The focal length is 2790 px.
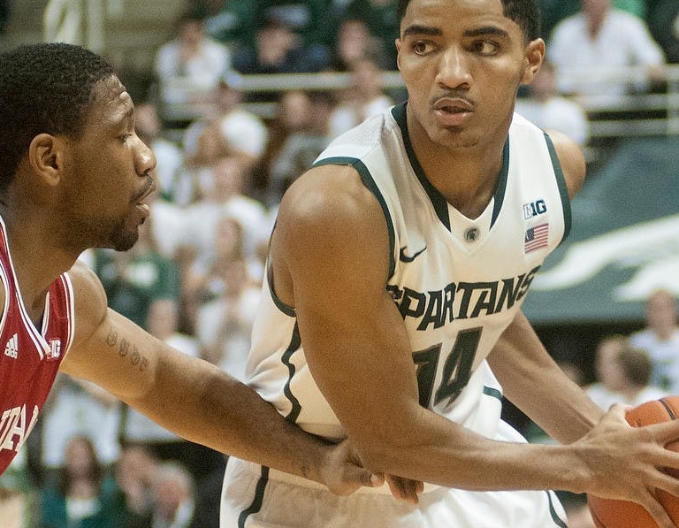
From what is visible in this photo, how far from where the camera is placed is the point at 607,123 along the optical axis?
19.8 metres

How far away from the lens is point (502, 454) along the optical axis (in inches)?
261

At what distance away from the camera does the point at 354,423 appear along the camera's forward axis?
6.66m

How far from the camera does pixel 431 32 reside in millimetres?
6671

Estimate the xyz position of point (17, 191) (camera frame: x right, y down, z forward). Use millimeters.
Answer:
(-739, -166, 6406)

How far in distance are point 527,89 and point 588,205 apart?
1245 millimetres

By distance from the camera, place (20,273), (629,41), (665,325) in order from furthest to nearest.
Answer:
(629,41) → (665,325) → (20,273)

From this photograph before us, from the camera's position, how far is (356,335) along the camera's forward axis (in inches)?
257

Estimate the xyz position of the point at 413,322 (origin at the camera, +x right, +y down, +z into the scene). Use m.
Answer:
(0.18, 0.14, 6.91)

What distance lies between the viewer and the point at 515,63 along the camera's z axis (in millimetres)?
6757

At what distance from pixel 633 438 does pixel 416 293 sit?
680mm

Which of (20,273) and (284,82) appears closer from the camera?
(20,273)

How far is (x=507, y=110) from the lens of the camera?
6878 millimetres

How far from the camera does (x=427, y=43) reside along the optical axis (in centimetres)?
672

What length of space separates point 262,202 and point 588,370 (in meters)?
2.89

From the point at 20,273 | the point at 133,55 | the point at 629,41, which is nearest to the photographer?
the point at 20,273

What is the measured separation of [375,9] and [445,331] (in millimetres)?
14041

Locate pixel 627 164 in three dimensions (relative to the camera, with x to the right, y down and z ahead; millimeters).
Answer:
(1951, -677, 18937)

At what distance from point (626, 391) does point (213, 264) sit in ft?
12.2

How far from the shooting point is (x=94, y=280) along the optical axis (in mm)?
7367

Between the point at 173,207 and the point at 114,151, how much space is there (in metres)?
12.0
